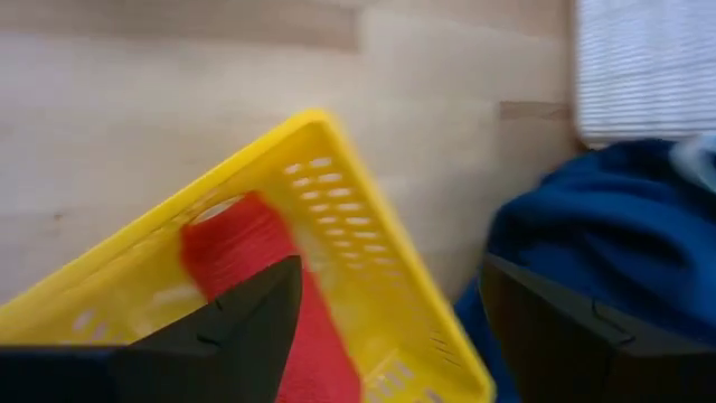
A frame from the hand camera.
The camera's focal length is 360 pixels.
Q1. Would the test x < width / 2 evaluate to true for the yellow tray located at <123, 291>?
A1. yes

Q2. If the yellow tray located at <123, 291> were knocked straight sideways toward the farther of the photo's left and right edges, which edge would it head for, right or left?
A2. right

